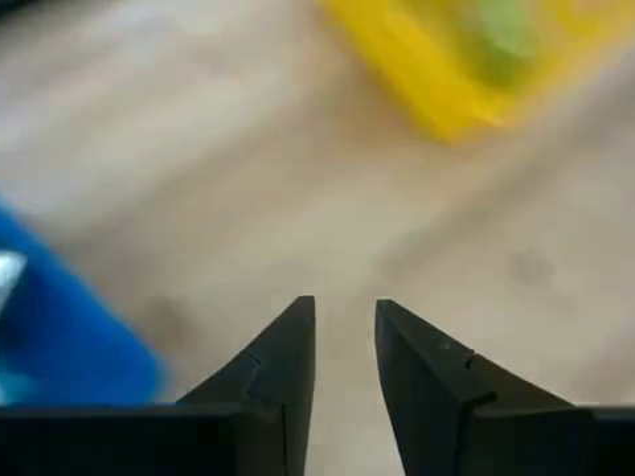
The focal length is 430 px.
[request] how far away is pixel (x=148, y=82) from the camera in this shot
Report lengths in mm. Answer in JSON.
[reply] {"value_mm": 226}
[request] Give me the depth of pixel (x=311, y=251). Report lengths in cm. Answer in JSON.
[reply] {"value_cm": 21.1}
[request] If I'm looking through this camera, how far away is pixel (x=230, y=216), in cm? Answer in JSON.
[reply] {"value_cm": 21.2}
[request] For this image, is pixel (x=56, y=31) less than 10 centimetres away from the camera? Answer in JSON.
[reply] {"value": false}
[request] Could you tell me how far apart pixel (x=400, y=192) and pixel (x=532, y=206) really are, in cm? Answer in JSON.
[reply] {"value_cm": 6.9}
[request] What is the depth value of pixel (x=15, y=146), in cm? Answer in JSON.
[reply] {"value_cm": 21.3}
